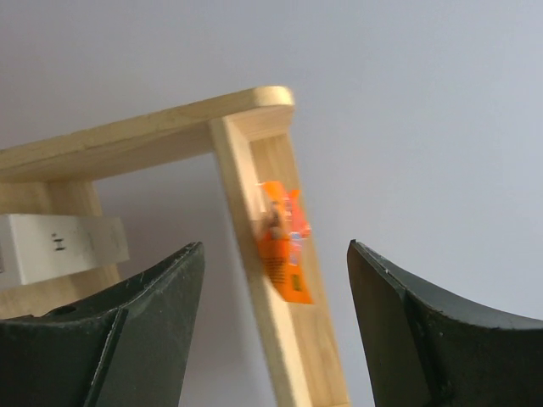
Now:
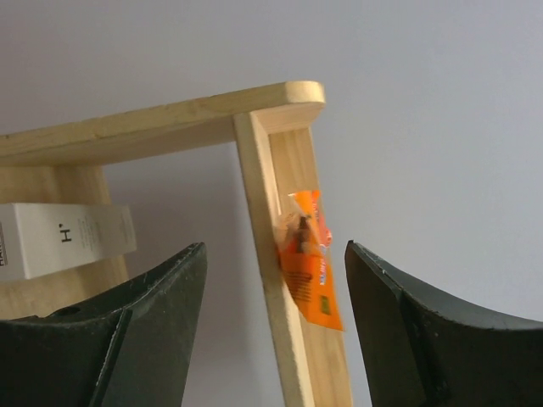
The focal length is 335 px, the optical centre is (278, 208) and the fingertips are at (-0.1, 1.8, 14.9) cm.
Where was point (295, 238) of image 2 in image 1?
[269, 227]
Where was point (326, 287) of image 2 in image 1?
[296, 267]
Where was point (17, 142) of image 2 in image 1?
[11, 156]
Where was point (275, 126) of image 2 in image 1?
[253, 133]
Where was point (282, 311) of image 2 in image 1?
[266, 299]
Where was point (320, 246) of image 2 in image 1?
[291, 232]
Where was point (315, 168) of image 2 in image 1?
[295, 170]
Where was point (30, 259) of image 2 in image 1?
[26, 267]
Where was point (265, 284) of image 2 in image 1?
[249, 275]
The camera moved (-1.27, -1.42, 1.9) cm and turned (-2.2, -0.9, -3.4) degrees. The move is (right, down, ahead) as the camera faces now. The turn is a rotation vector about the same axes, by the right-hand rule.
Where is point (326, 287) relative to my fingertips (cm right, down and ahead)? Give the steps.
In image 1: (296, 267)
Lens distortion: small
Without the rotation = (296, 267) rotated by (2.2, 0.9, 3.4) degrees = (298, 255)
Disparity in y = 255 − 287 = -32 px
Pixels from centre = 255 − 208 = 47 px
Depth = (focal length × move down − pixels from centre × move ahead) ÷ disparity = (335 × (-1.42) − 47 × 1.9) ÷ (-32) = (-475.7 − 89.3) ÷ (-32) = -565 ÷ (-32) = 17.7 cm
Right of the camera = (x − centre x) × depth ÷ focal length = (326 − 278) × 17.7 ÷ 335 = 2.5 cm
Down from the camera = (y − centre y) × depth ÷ focal length = (287 − 208) × 17.7 ÷ 335 = 4.2 cm
From the fingertips = (right, down, depth) − fingertips = (2.5, 4.2, 17.7) − (-0.1, 1.8, 14.9) = (2.6, 2.4, 2.8) cm
Would the fingertips close on that exact spot? no
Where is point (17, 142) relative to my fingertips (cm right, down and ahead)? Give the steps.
In image 1: (11, 156)
Lens distortion: small, but there's too little parallax to triangulate reliably
Depth ≈ 22.0 cm
Right of the camera ≈ -17.4 cm
Down from the camera ≈ -4.4 cm
From the fingertips = (right, down, depth) − fingertips = (-17.4, -4.4, 22.0) − (-0.1, 1.8, 14.9) = (-17.3, -6.2, 7.1) cm
Would the fingertips close on that exact spot? no
